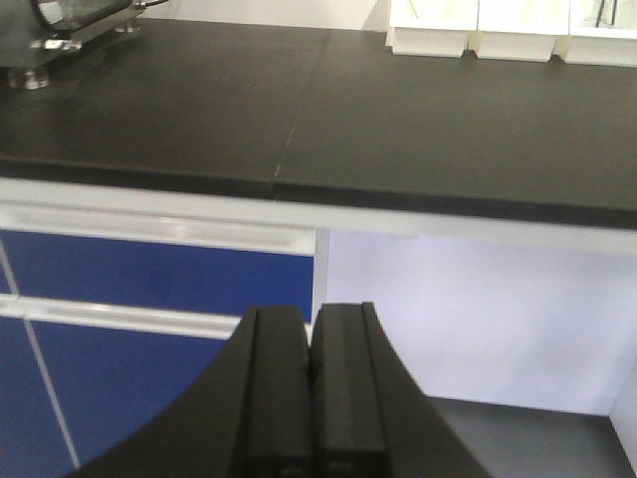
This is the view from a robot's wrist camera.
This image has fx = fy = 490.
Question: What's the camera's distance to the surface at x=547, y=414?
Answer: ~1128mm

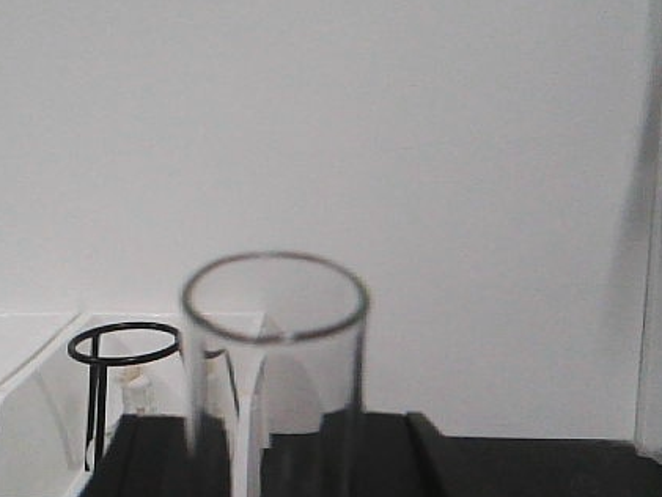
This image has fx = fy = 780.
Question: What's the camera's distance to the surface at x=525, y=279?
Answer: ~646mm

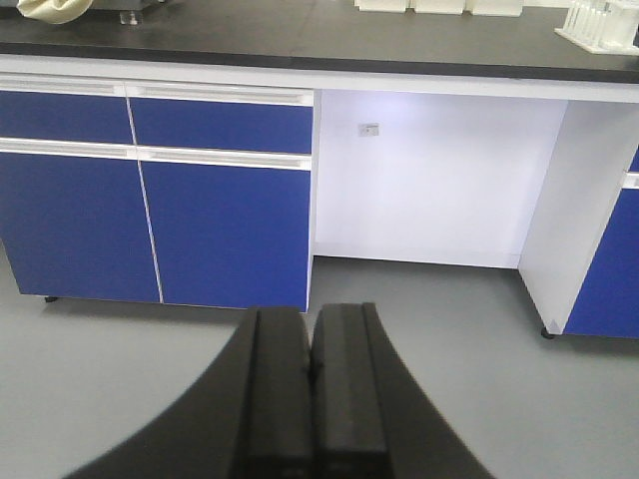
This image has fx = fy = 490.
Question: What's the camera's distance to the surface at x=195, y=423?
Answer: ~73mm

